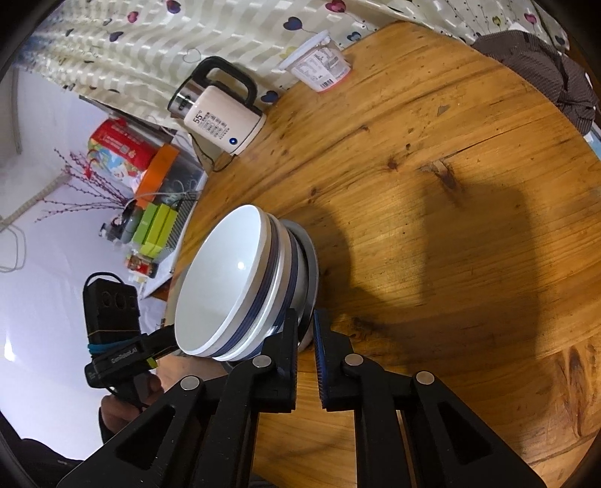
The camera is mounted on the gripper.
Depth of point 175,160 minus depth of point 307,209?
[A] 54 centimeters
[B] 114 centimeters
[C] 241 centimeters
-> [A] 54 centimeters
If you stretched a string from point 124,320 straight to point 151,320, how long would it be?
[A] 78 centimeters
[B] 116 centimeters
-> [B] 116 centimeters
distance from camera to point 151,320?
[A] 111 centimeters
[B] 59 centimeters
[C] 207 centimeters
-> [A] 111 centimeters
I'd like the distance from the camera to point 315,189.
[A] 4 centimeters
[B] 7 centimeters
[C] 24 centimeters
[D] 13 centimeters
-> [C] 24 centimeters
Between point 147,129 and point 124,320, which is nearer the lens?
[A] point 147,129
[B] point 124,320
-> [B] point 124,320
